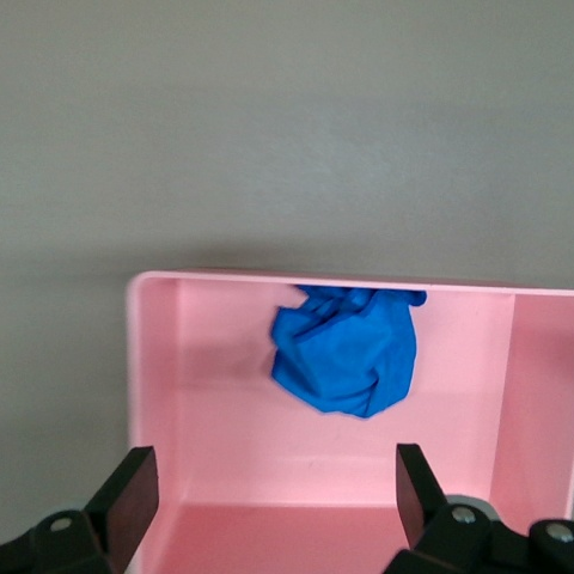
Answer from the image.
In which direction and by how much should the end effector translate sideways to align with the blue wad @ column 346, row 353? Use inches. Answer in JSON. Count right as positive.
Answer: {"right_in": 1.7}
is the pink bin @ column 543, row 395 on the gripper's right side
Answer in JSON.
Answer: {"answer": true}
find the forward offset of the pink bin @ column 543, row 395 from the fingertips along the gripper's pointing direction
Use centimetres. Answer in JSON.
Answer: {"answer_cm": 20.7}
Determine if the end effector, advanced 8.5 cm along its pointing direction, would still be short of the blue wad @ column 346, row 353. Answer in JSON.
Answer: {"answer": true}
